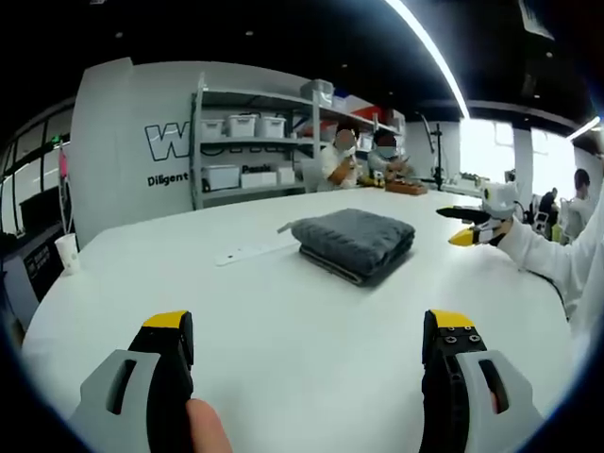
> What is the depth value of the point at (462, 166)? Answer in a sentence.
The depth of the point at (462, 166) is 13.8 feet.
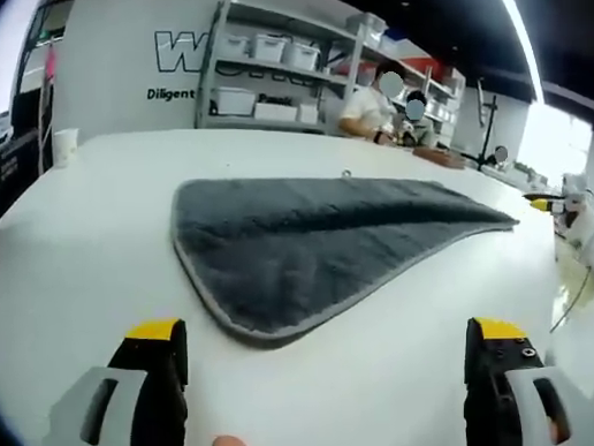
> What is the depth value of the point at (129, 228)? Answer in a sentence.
The depth of the point at (129, 228) is 0.8 feet.
